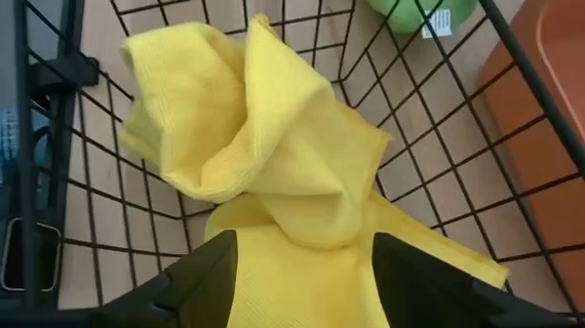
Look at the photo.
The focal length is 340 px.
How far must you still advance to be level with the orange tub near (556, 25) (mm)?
211
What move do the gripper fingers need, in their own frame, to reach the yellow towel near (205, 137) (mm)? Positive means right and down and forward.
-48, -17, 79
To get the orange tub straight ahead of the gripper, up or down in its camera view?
up
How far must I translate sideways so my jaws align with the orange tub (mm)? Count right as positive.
223
